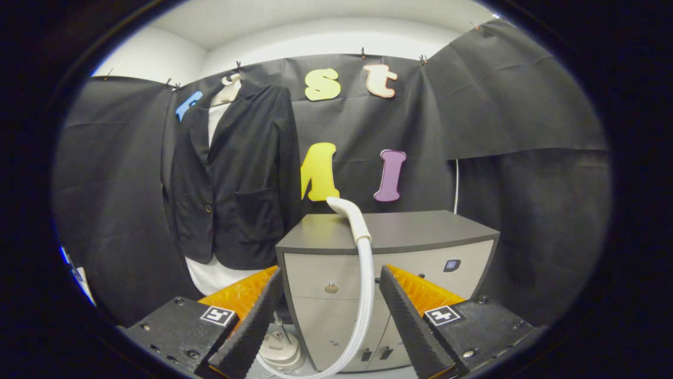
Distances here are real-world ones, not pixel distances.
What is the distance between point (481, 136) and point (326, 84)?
0.81 m

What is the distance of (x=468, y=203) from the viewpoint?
798 mm

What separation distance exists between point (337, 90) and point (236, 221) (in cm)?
86.8

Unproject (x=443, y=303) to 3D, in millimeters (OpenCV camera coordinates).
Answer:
(60, 70, 75)

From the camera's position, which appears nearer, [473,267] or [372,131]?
[473,267]

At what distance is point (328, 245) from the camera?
0.35 metres

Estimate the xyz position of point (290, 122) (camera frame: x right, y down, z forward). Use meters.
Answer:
(-0.125, -0.215, 0.496)

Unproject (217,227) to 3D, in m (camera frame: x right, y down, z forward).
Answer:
(-0.318, 0.113, 0.435)

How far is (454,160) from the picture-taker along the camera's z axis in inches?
34.88

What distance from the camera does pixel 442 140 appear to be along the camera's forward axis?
0.89m

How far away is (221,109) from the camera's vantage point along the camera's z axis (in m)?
0.46

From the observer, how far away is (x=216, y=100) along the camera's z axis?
489 millimetres

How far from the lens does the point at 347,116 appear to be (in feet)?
2.95

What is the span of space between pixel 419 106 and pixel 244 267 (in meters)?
1.16

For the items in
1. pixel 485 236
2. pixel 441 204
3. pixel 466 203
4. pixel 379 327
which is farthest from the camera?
pixel 441 204

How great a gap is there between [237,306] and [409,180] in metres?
0.99

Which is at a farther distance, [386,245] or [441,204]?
[441,204]

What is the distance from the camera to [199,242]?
423 millimetres

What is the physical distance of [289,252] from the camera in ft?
1.15

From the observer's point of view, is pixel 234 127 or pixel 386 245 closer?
pixel 386 245

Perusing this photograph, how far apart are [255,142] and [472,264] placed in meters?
0.63

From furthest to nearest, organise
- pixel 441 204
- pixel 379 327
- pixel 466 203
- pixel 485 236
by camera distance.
pixel 441 204, pixel 466 203, pixel 379 327, pixel 485 236

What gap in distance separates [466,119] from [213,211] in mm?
1033
